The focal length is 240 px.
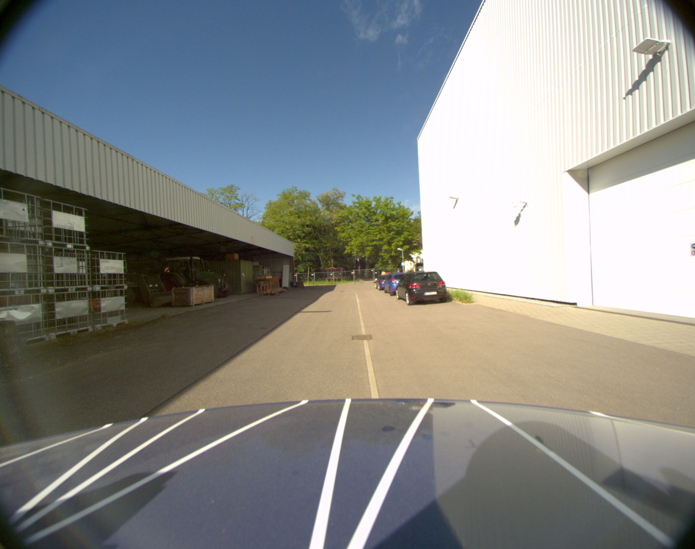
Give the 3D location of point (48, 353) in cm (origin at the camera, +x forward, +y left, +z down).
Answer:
(544, 669, 170)

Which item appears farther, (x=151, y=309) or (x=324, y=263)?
(x=324, y=263)

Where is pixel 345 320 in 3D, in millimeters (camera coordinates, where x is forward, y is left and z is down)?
(9164, 116, 1626)

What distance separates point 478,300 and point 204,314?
1270 cm

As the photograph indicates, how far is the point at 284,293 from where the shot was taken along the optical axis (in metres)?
21.7

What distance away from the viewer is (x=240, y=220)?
637 inches

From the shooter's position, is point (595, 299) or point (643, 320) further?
point (595, 299)

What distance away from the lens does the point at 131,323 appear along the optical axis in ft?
29.3

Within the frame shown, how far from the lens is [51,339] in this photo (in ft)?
20.2

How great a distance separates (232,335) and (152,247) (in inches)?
849

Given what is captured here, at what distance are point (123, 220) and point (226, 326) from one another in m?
11.7

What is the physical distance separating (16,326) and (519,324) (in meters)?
12.0

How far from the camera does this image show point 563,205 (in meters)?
7.92

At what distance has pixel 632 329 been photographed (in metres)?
5.57

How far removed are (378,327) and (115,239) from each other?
21.2 metres

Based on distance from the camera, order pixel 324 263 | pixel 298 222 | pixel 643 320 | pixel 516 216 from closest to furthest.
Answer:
pixel 643 320, pixel 516 216, pixel 298 222, pixel 324 263

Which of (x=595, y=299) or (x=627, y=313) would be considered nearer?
(x=627, y=313)

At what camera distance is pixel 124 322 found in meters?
9.20

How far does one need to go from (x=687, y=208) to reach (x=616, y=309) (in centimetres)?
297

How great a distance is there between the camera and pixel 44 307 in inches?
267

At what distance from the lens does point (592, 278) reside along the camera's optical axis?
7.75 m

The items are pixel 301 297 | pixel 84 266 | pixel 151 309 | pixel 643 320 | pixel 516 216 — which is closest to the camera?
pixel 643 320

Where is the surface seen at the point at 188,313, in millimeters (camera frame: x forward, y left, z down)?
(10809, 7121, 1619)
